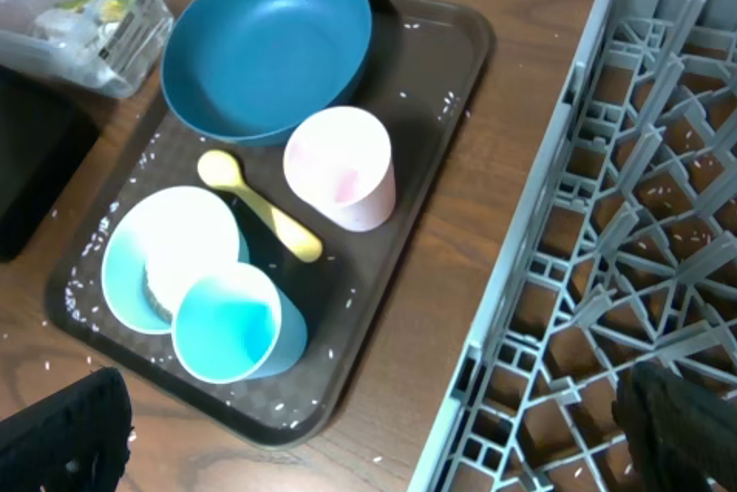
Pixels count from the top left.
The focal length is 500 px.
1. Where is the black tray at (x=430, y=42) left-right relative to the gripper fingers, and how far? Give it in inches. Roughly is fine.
2 inches right
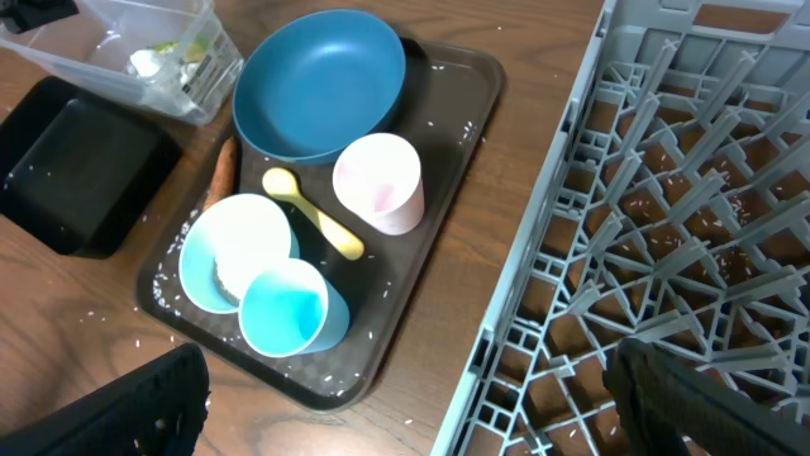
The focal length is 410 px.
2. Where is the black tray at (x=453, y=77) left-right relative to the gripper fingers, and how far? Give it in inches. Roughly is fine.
2 inches right
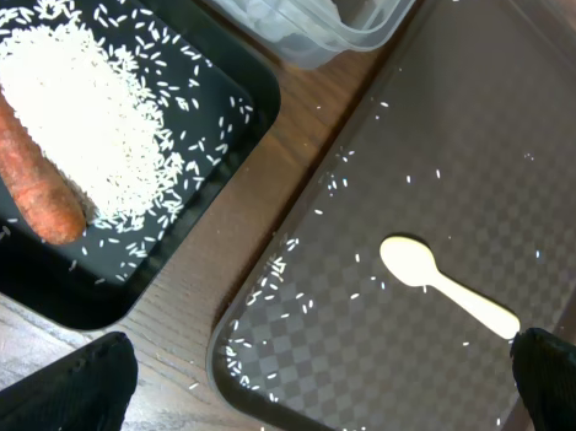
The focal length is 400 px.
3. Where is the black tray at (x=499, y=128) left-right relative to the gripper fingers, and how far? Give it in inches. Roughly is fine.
6 inches right
